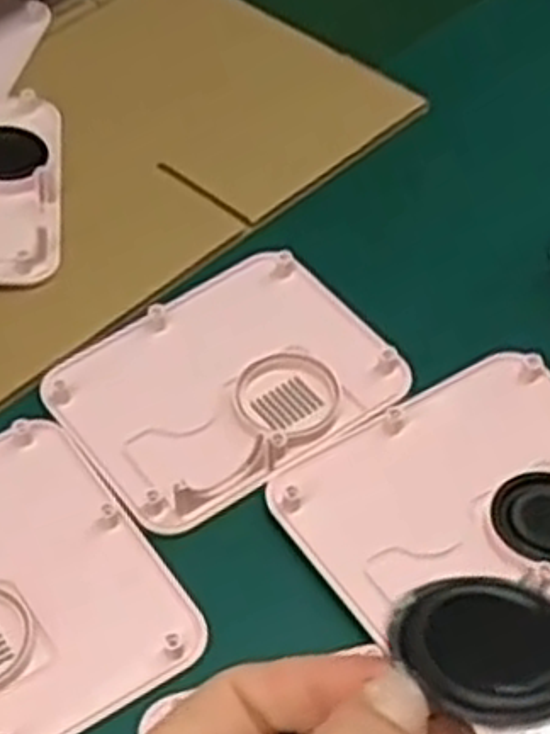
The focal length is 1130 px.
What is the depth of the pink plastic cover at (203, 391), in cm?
45.4
